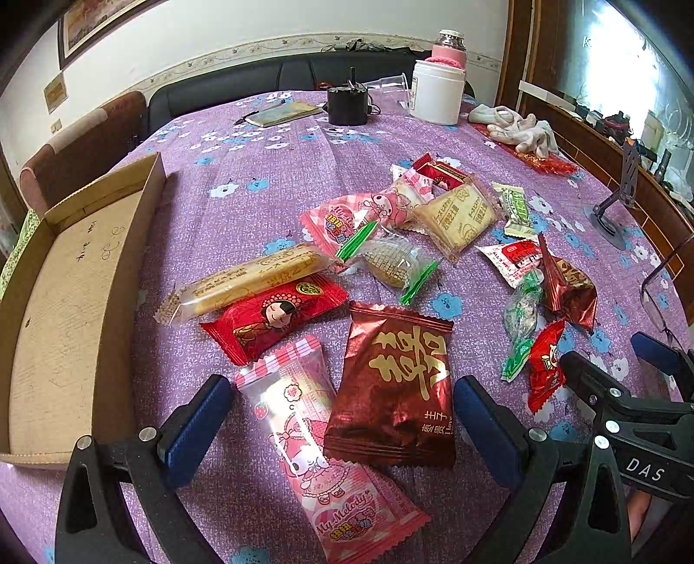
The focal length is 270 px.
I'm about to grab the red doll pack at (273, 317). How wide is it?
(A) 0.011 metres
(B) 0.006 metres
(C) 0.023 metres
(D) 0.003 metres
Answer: (C)
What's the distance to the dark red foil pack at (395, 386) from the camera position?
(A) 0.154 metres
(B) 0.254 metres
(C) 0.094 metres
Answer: (C)
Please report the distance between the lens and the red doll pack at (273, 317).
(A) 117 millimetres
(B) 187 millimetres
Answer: (A)
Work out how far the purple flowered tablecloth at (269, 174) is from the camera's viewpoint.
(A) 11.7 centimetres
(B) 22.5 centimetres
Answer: (B)
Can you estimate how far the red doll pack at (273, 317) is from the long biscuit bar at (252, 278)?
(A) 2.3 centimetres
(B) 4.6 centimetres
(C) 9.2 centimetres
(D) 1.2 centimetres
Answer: (A)
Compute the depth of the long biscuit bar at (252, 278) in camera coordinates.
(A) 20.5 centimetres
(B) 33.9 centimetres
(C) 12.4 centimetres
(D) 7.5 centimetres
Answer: (C)
